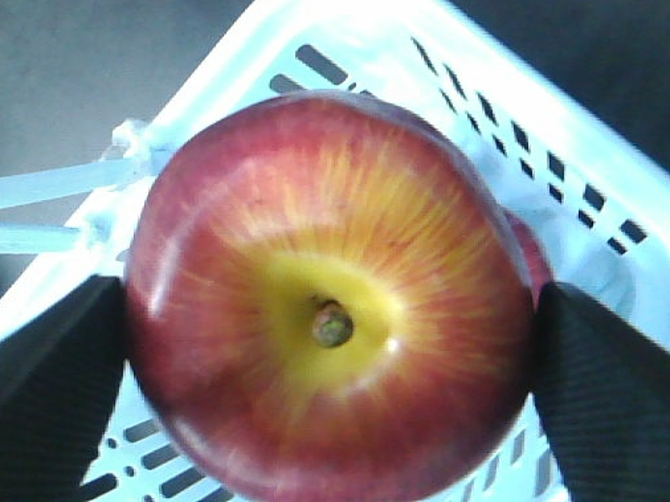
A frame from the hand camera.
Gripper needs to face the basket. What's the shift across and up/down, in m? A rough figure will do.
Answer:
0.01 m right, 0.03 m up.
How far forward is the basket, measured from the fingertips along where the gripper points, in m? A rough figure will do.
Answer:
0.15 m.
